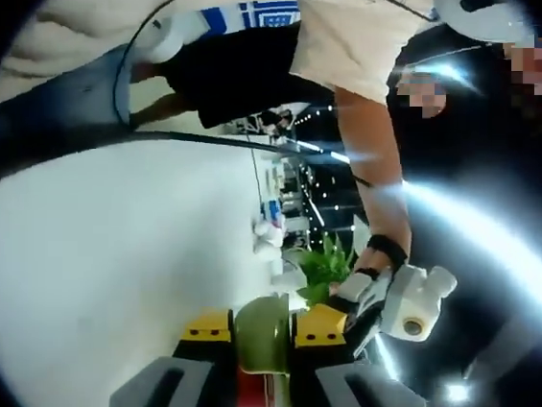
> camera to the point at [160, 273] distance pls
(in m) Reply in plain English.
Approximately 0.112 m.
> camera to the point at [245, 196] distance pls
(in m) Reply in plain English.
Approximately 0.481 m.
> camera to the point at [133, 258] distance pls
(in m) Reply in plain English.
Approximately 0.090 m.
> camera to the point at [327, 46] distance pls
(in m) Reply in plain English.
Approximately 0.187 m.
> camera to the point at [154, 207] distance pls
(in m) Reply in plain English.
Approximately 0.119 m.
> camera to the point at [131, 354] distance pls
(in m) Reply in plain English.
Approximately 0.062 m.
